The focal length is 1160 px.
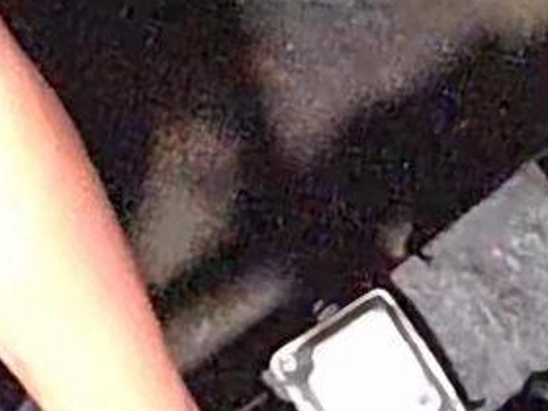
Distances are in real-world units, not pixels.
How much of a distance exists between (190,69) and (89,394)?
1.007 meters

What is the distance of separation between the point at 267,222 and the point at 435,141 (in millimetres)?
231

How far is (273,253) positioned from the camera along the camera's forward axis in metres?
1.400

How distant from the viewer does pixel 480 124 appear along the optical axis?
143.2cm

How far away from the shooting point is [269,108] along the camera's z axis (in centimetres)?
143.9

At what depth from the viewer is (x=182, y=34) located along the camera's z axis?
1.440 metres

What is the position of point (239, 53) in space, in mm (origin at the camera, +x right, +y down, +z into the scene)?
(-43, -189, 1444)

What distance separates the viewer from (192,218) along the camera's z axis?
4.579 ft

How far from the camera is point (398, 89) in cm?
144.7

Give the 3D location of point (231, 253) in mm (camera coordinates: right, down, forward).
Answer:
(-50, 57, 1396)

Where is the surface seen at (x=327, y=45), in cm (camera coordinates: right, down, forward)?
(6.7, -20.0, 144.7)

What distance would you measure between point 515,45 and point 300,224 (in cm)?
35.5

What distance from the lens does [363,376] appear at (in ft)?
1.946

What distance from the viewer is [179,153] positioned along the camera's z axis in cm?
141.6

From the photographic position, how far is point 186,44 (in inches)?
56.67

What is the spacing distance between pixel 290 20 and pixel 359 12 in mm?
88

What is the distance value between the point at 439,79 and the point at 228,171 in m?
0.289

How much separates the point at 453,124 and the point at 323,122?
160 millimetres
